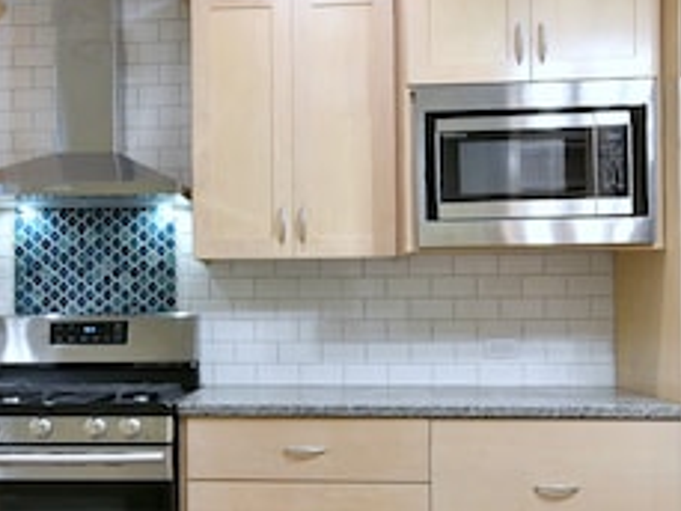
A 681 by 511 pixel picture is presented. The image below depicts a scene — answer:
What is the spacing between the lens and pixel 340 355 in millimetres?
3327

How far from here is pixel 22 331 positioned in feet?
10.5

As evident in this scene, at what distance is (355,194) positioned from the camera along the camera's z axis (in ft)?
9.96

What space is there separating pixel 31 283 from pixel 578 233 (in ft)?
6.17

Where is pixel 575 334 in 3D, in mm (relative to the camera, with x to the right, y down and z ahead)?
(797, 282, 3347)

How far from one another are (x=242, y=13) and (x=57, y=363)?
1.35m

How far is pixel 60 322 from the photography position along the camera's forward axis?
3.21m

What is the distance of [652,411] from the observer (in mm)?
2697

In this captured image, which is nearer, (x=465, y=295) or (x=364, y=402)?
(x=364, y=402)

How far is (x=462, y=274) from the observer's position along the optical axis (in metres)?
3.36

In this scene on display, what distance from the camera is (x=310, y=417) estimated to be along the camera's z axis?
2.69 metres

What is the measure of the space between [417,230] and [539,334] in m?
0.72

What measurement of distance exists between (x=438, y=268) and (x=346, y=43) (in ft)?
2.77

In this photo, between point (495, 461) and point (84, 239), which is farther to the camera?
point (84, 239)

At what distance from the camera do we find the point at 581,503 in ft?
8.79

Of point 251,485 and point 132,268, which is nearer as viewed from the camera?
point 251,485

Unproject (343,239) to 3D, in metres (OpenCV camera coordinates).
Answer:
(0.00, -0.05, 3.03)

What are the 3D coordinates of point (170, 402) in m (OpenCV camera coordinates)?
(-0.50, 0.43, 2.68)

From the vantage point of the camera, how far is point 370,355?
131 inches

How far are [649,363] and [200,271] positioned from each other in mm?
1513

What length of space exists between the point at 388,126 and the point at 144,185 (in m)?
0.80
